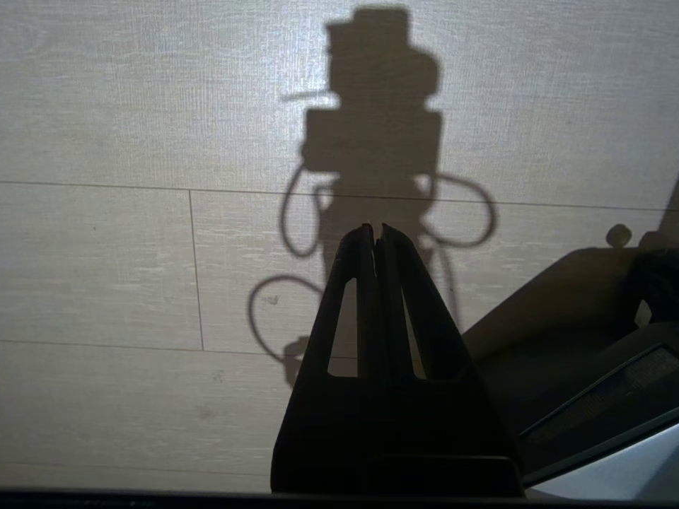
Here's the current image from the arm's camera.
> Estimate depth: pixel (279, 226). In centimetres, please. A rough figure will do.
49 centimetres.
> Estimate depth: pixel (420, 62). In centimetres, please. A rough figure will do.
43 centimetres.
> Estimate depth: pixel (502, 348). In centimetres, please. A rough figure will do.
54 centimetres.
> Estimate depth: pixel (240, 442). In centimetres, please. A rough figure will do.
60 centimetres.
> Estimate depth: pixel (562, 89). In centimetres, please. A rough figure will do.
43 centimetres.
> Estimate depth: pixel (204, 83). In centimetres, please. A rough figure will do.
43 centimetres.
